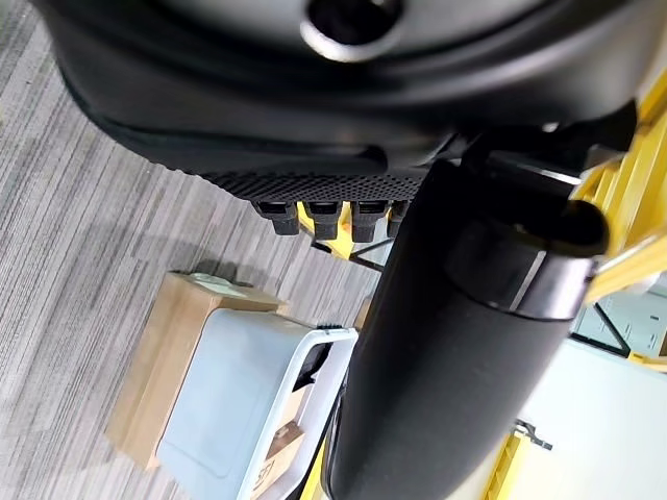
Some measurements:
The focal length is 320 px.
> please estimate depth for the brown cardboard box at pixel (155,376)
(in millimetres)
826 millimeters from the camera.
